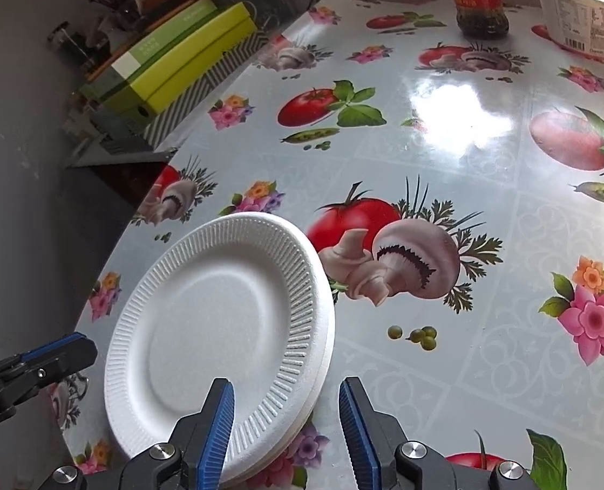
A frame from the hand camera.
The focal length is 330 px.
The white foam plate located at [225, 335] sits 18.9 centimeters from the camera.
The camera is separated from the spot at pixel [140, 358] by 20.4 centimeters.
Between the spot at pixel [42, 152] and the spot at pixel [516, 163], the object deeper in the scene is the spot at pixel [42, 152].
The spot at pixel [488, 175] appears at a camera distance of 19.0 centimeters.
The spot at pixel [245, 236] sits 21.2 centimeters from the camera.
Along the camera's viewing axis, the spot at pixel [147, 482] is 5.4 centimeters out.
